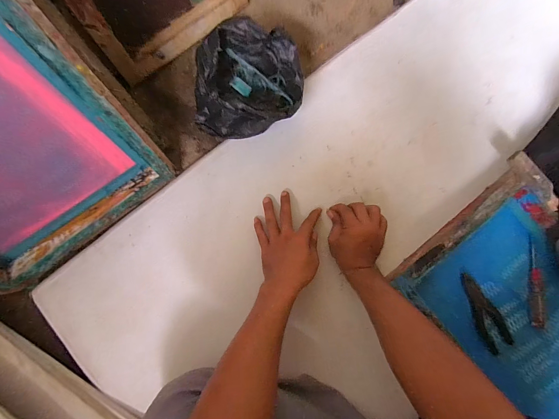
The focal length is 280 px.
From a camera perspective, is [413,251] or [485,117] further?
[485,117]

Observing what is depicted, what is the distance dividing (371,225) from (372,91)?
0.933ft

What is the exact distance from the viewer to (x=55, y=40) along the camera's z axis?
28.5 centimetres

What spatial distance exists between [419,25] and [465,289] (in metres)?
0.550

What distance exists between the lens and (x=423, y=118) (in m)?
0.568

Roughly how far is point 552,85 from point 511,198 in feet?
0.975

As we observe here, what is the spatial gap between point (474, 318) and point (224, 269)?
472mm

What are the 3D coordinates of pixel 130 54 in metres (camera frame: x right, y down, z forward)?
(-0.271, -0.283, 0.501)

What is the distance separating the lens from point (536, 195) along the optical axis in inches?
20.48

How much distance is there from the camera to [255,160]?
52.9cm

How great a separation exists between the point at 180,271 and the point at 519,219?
2.118 ft

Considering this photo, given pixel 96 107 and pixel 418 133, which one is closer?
pixel 96 107

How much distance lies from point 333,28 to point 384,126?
0.258 metres

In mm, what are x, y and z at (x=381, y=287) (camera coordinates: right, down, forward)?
(166, 126, 446)

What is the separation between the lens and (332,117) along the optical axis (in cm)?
54.5

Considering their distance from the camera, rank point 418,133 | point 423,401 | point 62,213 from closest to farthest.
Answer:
point 423,401 → point 62,213 → point 418,133

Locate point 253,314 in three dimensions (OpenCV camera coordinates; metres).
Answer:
(-0.037, 0.149, 0.392)

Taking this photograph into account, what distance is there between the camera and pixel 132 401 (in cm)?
43.6

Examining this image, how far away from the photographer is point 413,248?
1.697 feet

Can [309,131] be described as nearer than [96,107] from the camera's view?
No

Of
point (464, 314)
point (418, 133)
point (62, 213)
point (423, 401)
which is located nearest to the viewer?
point (423, 401)

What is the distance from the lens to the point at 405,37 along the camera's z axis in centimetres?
58.6

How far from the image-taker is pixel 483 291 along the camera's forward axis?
519mm
